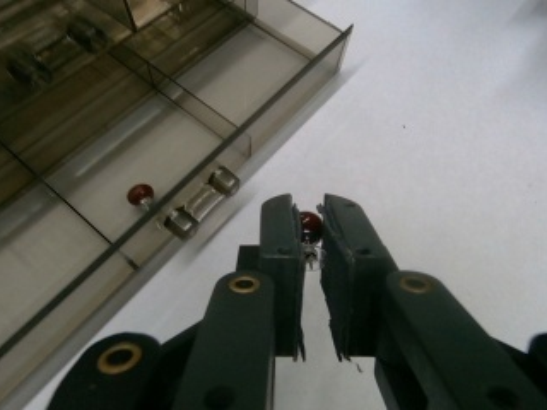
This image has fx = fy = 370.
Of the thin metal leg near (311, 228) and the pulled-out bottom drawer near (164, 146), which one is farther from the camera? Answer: The pulled-out bottom drawer.
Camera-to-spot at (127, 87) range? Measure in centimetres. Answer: 18.2 centimetres.
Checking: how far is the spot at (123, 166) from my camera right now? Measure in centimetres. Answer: 17.3 centimetres.
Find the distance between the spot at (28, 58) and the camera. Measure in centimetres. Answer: 12.8 centimetres.
